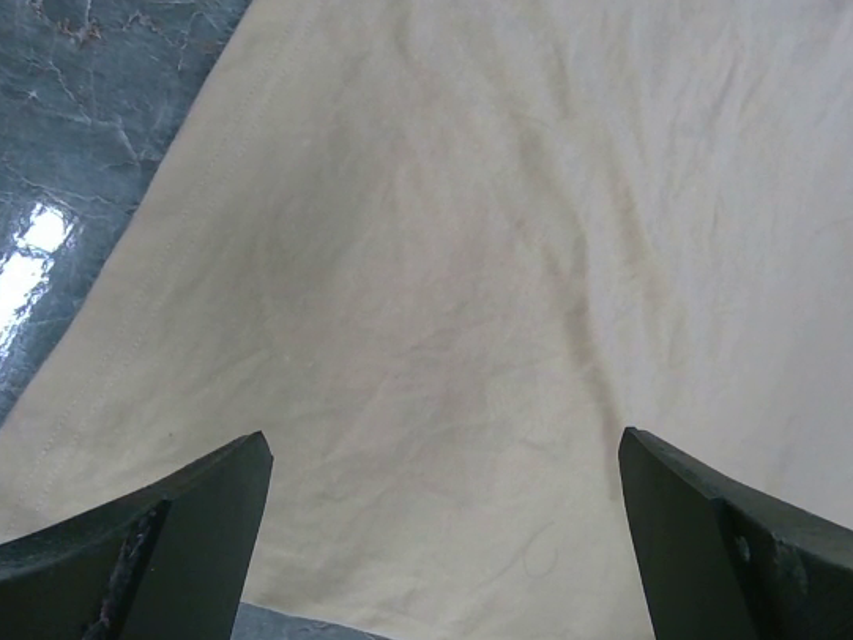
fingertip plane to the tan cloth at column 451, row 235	14.4cm
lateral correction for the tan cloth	0.3cm to the right
